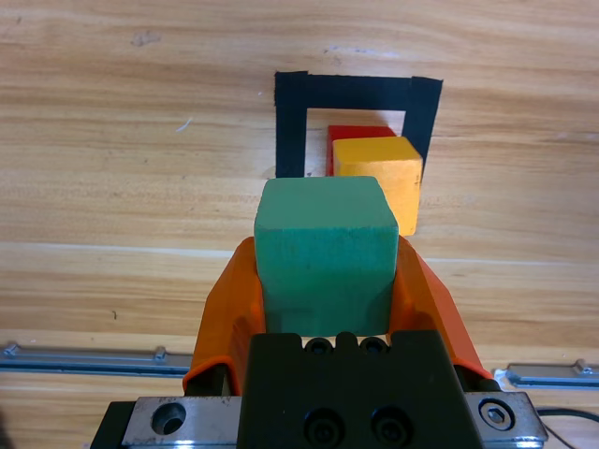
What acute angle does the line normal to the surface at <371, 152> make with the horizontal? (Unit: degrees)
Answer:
3
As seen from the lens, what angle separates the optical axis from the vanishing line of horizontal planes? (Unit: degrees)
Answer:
62
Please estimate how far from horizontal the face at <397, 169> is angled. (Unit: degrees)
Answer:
3
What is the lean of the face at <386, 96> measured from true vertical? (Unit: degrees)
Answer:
90
